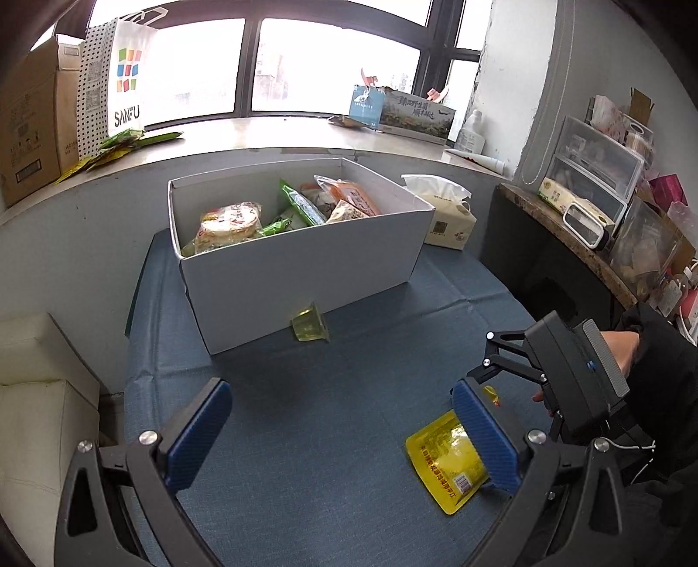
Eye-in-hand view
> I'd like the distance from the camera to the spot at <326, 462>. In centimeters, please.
19.6 cm from the camera.
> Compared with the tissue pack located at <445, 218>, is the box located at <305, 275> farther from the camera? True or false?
false
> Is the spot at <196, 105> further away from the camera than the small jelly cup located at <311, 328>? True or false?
true
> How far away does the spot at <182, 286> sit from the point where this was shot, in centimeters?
30.7 cm from the camera.
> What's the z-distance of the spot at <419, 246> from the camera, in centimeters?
Approximately 34.0 cm.
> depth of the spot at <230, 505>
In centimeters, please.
It's roughly 15.2 cm from the lens.
